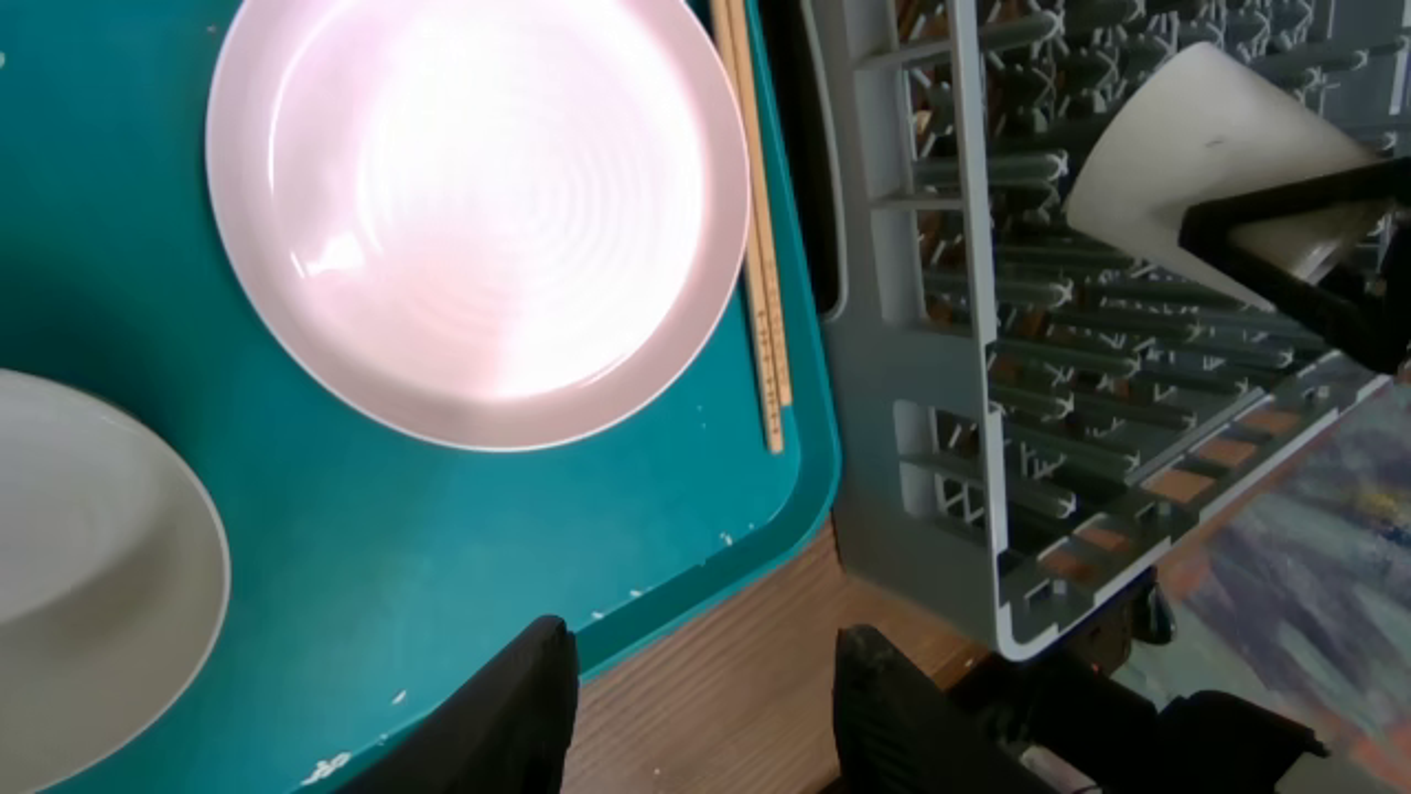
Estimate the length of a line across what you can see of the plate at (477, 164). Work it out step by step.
Real size ≈ 18.2 cm
Edges: (219, 224), (746, 224)
Size in the image = 746 - 219 = 527 px
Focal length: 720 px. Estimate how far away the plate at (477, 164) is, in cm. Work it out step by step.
Depth = focal length · real size / size in the image = 720 · 18.2 / 527 = 24.9 cm
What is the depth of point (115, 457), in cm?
21.7
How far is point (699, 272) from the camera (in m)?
0.302
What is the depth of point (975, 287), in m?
0.261
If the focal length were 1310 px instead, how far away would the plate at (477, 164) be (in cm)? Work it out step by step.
Depth = focal length · real size / size in the image = 1310 · 18.2 / 527 = 45.2 cm
